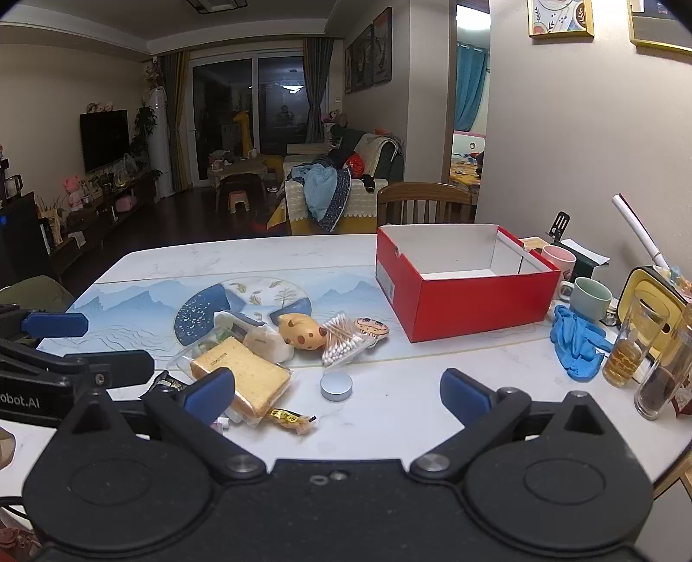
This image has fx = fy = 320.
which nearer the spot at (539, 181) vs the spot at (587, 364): The spot at (587, 364)
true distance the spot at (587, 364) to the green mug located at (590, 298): 135mm
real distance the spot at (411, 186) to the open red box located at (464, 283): 979mm
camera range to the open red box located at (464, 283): 431mm
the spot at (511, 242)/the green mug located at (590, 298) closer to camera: The green mug located at (590, 298)
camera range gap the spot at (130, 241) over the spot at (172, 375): 2376mm
